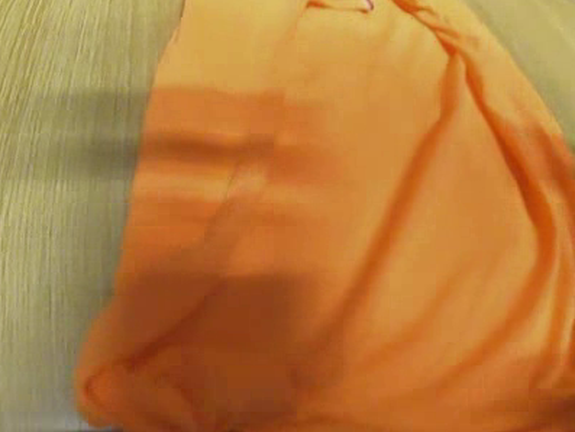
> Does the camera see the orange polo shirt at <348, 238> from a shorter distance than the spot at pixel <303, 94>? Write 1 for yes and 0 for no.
1
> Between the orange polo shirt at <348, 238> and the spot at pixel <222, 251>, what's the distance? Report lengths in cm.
That's roughly 5.8 cm.
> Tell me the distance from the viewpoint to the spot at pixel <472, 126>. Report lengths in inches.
Roughly 10.8 in from the viewpoint.
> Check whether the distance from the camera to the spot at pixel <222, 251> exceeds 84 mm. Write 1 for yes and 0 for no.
1
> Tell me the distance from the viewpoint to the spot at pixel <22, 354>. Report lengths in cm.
About 14.7 cm from the camera.
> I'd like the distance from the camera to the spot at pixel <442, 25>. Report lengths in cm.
Depth: 32.7 cm.
